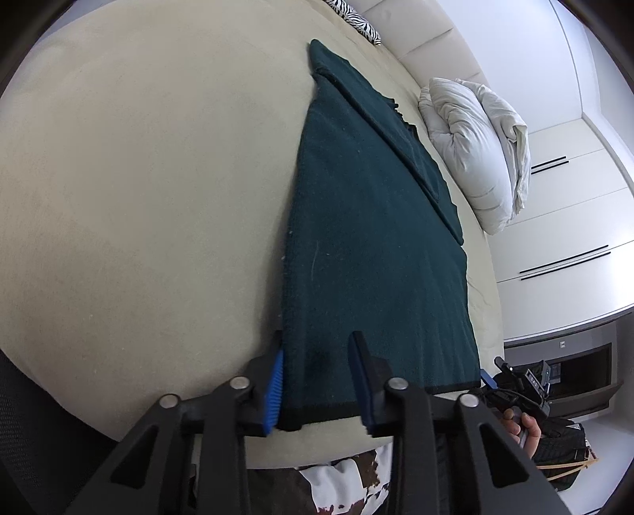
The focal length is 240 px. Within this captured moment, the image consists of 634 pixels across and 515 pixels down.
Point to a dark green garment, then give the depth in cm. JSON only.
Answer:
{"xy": [368, 237], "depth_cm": 18.3}

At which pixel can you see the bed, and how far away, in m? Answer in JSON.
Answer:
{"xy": [138, 178], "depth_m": 0.079}

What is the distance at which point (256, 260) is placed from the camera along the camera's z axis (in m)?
0.115

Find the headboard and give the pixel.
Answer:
(428,40)

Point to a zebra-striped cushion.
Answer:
[356,20]

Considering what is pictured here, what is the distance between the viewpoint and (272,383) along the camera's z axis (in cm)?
7.7

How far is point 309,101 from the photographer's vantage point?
191mm

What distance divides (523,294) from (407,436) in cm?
226.6

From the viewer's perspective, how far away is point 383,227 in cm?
20.8

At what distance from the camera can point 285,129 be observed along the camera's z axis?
0.155m

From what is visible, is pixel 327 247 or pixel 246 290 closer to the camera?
pixel 246 290

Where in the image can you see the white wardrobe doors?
(566, 206)

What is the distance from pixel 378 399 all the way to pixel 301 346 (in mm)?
50

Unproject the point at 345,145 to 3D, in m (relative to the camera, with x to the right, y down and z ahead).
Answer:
(0.027, -0.116, 0.200)

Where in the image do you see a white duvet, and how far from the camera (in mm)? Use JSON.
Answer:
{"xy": [475, 146], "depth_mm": 605}

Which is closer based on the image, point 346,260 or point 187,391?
point 187,391

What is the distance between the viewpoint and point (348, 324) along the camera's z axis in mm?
143

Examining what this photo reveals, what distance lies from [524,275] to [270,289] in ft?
7.463

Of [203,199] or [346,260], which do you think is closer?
[203,199]

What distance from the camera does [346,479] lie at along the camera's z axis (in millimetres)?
196

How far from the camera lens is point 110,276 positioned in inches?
2.57

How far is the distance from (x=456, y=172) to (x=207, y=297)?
0.893 metres

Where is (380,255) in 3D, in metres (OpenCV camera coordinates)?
(0.051, -0.014, 0.191)
